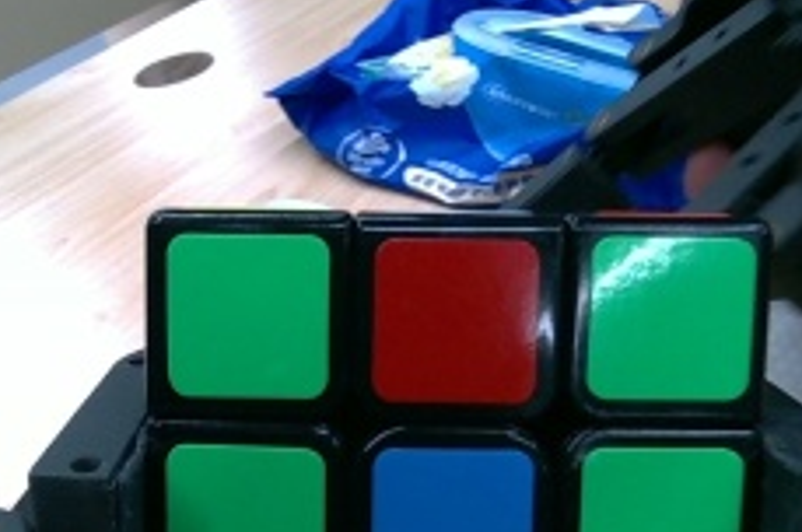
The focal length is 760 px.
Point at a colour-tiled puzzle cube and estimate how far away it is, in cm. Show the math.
Position in the image: (453, 390)
Edge pixels: (148, 502), (754, 510)
Size in pixels = √((754 - 148)² + (510 - 502)²) = 606 px
Real size ≈ 6.2 cm
Depth = focal length × real size / size in pixels = 760 × 6.2 / 606 = 7.8 cm
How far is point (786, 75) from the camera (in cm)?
17.3
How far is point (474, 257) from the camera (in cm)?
7.5
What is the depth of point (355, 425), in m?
0.078
